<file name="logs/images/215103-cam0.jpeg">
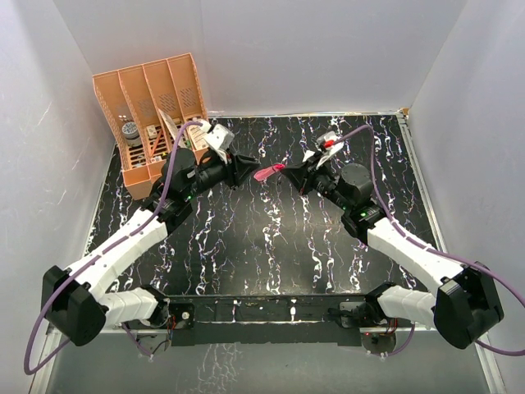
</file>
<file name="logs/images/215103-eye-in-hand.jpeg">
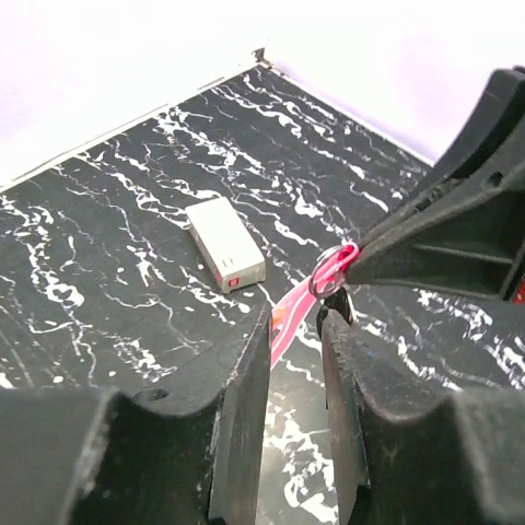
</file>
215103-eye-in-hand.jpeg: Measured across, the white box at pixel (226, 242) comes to 2.4 inches.
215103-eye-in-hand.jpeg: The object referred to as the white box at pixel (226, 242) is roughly 4.7 inches long.
